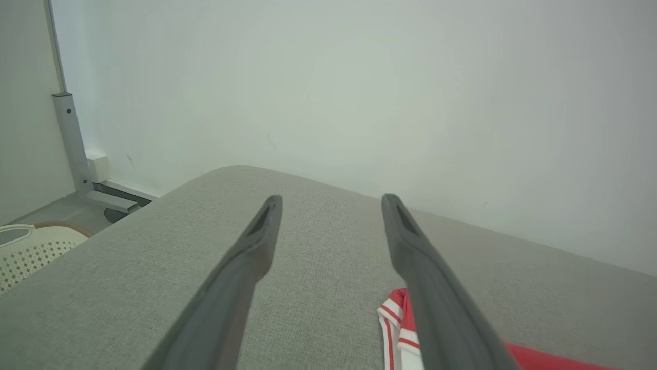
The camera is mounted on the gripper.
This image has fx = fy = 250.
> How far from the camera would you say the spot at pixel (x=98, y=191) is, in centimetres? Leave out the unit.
82.8
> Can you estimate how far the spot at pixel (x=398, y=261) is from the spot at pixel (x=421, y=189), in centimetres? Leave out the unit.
60.0
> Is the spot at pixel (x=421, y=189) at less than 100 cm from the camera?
Yep
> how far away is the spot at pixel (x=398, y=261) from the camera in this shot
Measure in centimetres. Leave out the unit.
8.5
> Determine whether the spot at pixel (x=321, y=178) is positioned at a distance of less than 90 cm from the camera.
Yep
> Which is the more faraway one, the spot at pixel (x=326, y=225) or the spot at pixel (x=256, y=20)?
spot at pixel (x=256, y=20)
